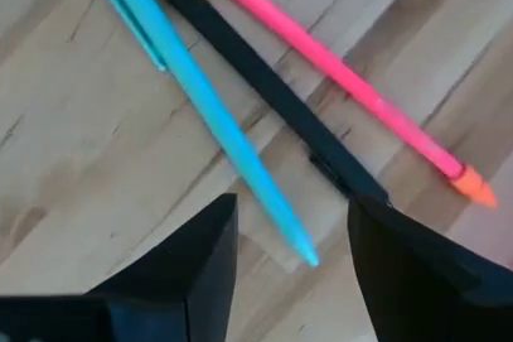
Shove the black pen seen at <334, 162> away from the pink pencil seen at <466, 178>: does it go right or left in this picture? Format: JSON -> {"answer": "left"}
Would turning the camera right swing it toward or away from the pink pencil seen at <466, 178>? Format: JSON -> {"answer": "toward"}
